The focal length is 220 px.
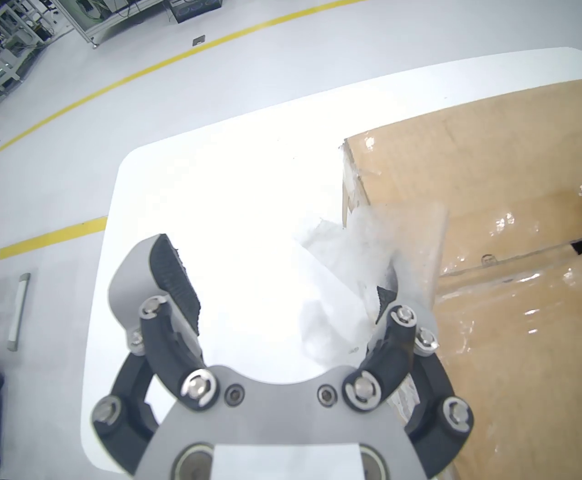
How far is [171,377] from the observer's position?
0.062m

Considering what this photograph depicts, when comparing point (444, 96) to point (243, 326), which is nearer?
point (243, 326)

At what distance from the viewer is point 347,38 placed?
1.352 meters

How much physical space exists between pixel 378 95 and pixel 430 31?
1509mm

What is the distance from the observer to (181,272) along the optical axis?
0.353ft

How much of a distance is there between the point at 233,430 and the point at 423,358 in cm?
7.2

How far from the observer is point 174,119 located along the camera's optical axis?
1.414 m

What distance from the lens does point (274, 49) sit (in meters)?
1.453

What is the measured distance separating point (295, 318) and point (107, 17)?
3.574 m

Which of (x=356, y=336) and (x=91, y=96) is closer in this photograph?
(x=356, y=336)

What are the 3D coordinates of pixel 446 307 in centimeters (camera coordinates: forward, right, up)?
(11.6, 8.3, -3.6)

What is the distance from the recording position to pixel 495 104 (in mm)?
155

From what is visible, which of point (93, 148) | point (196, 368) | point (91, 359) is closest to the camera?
point (196, 368)

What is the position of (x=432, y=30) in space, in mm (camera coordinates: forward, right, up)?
(1247, 875, 1286)

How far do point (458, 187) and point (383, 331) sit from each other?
114 mm

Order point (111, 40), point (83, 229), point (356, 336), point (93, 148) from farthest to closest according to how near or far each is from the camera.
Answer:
point (111, 40), point (93, 148), point (83, 229), point (356, 336)

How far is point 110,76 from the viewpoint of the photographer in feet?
5.957

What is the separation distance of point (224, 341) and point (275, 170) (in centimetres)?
28.2

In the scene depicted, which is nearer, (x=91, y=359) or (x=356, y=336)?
(x=356, y=336)

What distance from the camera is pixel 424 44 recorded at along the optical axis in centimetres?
121.9

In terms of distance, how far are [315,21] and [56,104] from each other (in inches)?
101.21

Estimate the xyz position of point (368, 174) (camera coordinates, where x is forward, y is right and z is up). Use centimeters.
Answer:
(15.5, 5.4, 4.6)

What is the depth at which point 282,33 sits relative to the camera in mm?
1501
